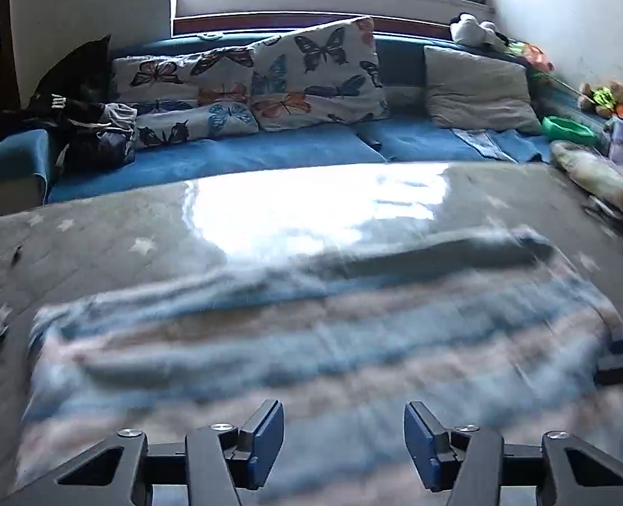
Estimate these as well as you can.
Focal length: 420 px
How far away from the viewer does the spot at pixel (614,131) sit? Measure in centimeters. The camera is 147.4 cm from the spot at pixel (614,131).
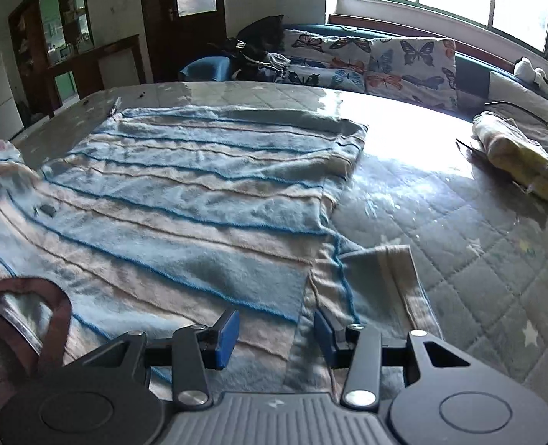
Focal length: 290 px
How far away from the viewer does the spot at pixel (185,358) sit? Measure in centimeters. The camera is 7.1 cm from the spot at pixel (185,358).
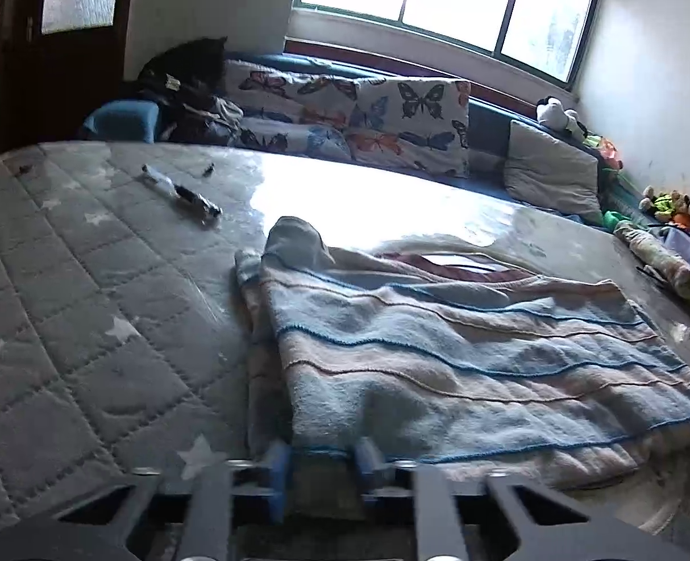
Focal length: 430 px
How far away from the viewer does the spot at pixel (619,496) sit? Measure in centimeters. The camera is 19.6 cm from the spot at pixel (619,496).
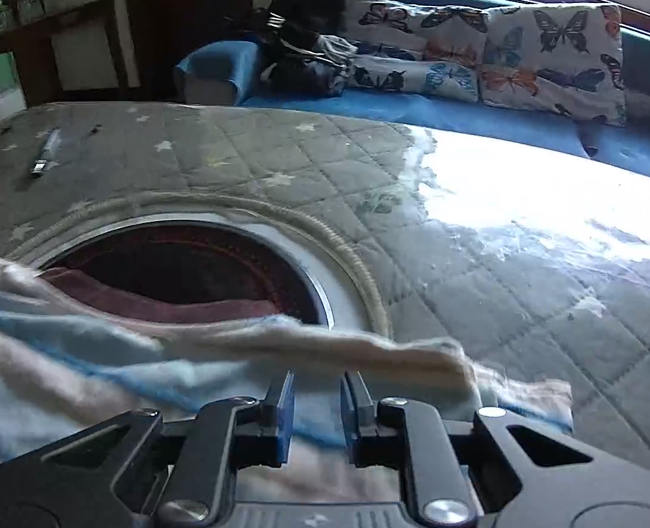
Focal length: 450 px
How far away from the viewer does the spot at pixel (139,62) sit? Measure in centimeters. The camera is 235.0 cm from the spot at pixel (139,62).
